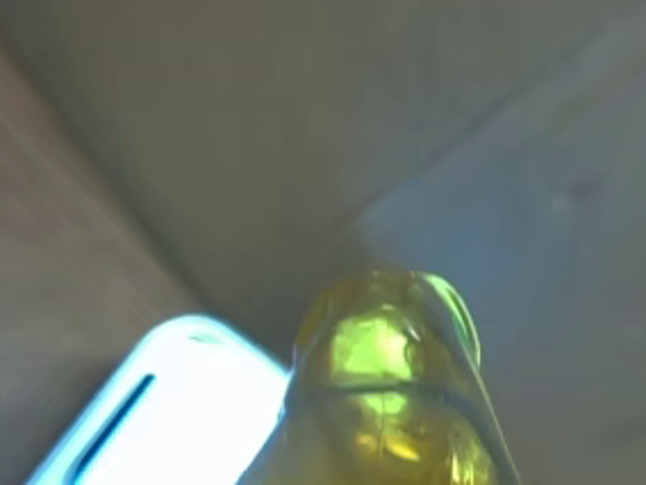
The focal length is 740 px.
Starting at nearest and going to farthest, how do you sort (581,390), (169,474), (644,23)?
(644,23), (169,474), (581,390)

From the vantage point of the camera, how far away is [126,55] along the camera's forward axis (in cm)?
42.0

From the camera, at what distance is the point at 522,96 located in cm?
28.9

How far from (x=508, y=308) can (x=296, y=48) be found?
153mm

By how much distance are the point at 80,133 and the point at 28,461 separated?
187mm

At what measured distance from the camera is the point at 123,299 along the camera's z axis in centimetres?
39.7

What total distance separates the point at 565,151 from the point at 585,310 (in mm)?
69

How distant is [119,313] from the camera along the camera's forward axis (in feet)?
1.284

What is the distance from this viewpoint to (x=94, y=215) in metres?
0.413

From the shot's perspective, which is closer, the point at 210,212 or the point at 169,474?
the point at 169,474

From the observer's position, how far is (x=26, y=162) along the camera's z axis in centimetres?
40.7

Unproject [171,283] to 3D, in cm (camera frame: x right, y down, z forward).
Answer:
(-8.2, 2.3, 41.6)

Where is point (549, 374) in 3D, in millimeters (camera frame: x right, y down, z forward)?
(103, 60, 325)

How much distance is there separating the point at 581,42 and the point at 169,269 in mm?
252

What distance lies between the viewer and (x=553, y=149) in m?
0.288

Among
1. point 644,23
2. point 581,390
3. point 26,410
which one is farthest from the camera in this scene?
point 26,410

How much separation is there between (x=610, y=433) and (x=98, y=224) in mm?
282

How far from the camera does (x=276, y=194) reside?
0.391m

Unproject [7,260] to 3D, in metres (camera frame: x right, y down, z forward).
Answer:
(-0.151, 0.010, 0.375)

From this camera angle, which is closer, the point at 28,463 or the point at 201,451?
the point at 201,451

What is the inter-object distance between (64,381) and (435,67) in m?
0.224

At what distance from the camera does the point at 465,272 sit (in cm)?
33.3

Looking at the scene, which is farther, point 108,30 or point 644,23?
point 108,30
